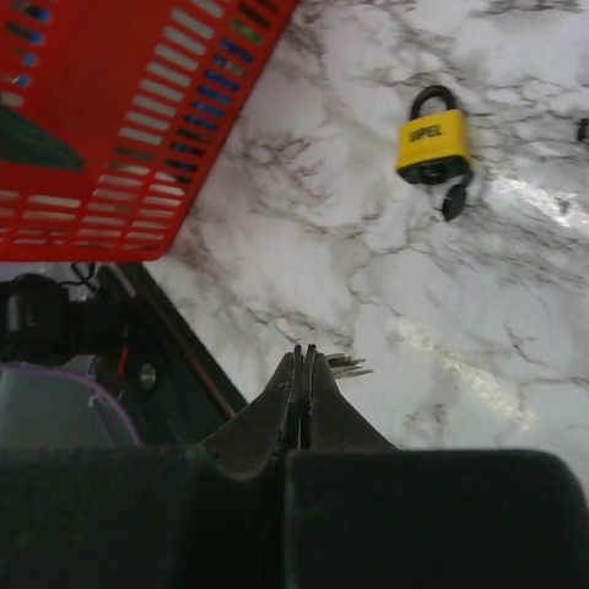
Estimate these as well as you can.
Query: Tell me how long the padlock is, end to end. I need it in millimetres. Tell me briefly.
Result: Estimated 69 millimetres.
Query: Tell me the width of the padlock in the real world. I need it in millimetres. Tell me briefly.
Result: Just about 45 millimetres.
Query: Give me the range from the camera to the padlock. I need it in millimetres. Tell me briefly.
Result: Looks like 306 millimetres.
